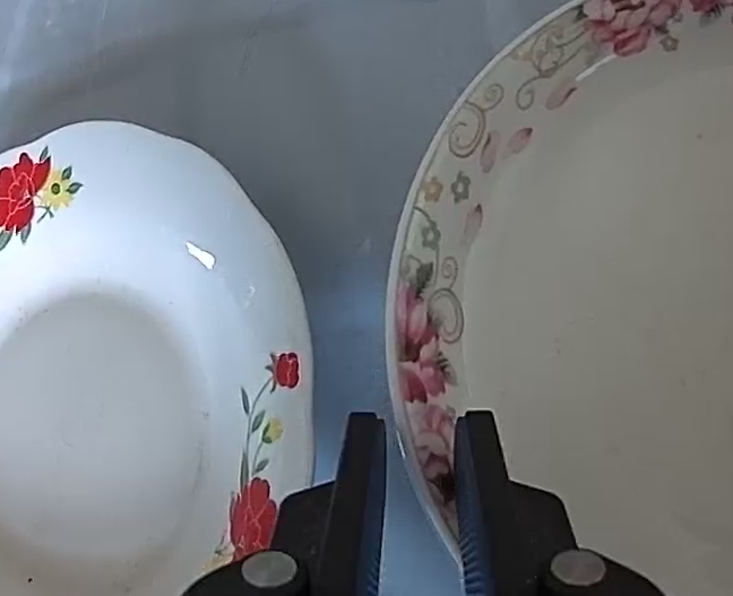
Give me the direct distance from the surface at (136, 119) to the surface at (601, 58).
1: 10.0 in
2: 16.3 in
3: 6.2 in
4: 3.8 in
3
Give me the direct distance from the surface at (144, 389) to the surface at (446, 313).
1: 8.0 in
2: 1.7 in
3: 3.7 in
3
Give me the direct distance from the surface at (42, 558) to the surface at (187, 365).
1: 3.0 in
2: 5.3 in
1
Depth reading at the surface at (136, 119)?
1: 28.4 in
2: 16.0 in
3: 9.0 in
3
